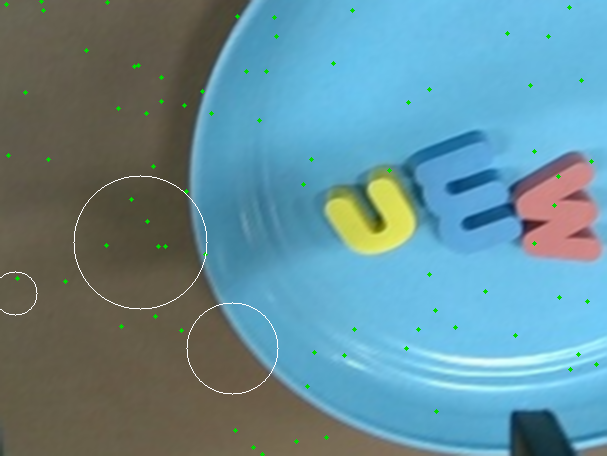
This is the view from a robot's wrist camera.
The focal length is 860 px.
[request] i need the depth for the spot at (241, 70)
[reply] Roughly 8.8 in from the viewpoint.
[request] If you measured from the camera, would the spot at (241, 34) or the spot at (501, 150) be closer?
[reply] That's the spot at (241, 34).
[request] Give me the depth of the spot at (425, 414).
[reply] Depth: 11.5 in.
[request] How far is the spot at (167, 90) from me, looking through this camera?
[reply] 9.8 in from the camera.
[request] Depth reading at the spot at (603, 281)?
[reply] Around 11.0 in.
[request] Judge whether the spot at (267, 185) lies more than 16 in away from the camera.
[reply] No
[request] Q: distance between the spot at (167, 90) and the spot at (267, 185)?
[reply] Approximately 1.6 in.
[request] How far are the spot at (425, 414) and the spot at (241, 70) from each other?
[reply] My estimate is 5.3 in.
